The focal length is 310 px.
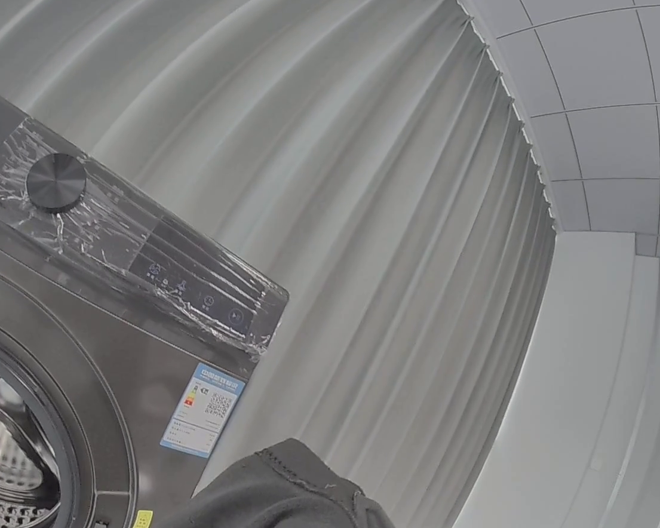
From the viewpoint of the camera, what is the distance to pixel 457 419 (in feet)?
4.862

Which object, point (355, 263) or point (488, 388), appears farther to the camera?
point (488, 388)

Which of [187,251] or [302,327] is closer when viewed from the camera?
[187,251]

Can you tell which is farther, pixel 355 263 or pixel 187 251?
pixel 355 263

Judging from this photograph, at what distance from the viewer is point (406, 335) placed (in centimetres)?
119.2

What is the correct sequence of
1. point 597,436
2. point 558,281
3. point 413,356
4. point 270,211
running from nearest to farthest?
point 270,211 < point 413,356 < point 597,436 < point 558,281

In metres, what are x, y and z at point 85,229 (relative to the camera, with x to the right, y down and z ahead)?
(-0.235, -0.045, 0.261)

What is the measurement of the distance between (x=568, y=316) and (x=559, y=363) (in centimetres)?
40.3

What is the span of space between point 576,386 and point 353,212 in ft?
6.908

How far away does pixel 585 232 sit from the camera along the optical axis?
7.728 ft

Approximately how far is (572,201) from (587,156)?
0.520 metres

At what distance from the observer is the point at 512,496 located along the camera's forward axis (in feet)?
5.048

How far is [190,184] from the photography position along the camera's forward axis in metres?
0.735

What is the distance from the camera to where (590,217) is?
2.198 m

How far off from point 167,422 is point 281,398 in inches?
25.57

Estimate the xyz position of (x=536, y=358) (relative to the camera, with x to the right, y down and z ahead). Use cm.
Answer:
(160.6, 66.5, 204.3)

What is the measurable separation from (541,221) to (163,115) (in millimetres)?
2541

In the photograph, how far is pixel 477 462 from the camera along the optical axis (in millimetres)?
1766

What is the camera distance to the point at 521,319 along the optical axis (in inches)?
77.65

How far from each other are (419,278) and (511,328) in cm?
111.5

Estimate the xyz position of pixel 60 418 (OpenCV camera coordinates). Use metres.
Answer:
(-0.286, 0.143, 0.234)

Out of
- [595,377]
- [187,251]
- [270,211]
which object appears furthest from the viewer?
[595,377]

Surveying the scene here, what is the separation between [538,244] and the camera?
2153 mm
